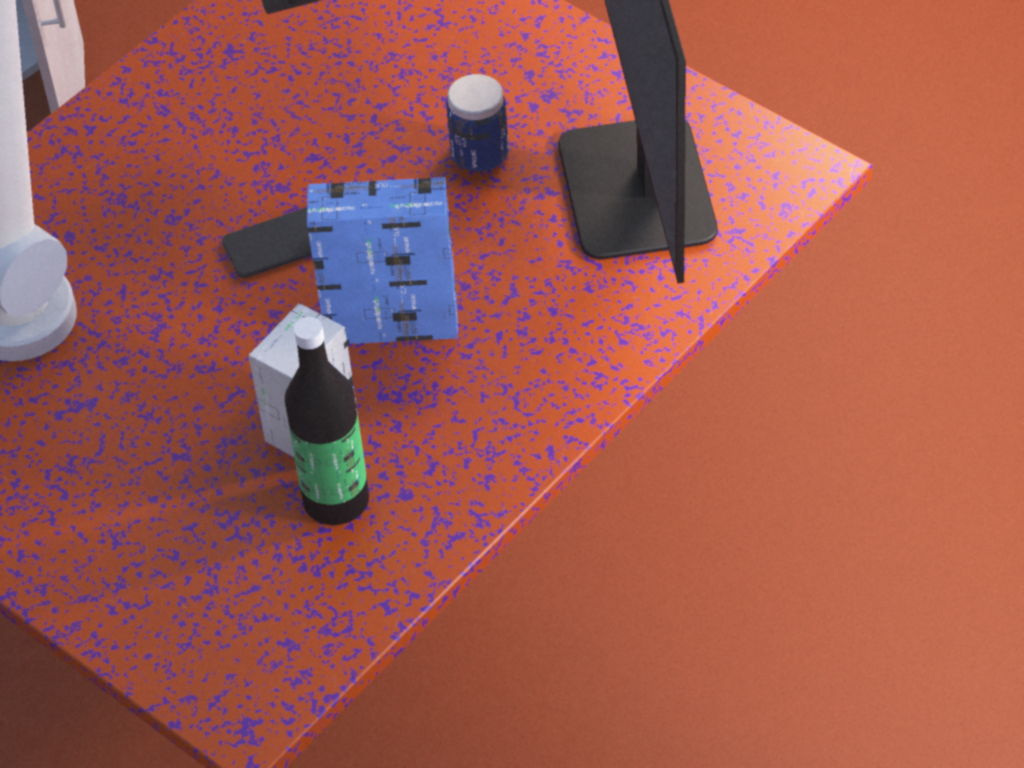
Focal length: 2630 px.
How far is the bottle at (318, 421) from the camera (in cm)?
285.9
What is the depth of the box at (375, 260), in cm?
303.0
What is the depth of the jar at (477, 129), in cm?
332.2
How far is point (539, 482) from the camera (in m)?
2.996
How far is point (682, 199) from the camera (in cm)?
288.1
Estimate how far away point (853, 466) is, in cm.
377.9
